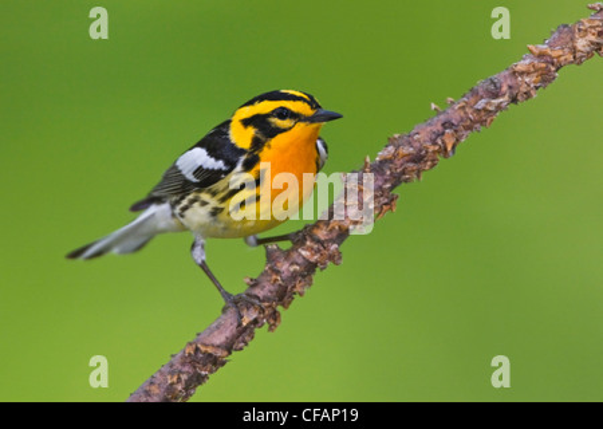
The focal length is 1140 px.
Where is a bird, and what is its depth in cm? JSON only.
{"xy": [232, 181], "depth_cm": 40.1}
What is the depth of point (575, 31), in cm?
30.6
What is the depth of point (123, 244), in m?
0.464
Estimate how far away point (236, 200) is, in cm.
39.9
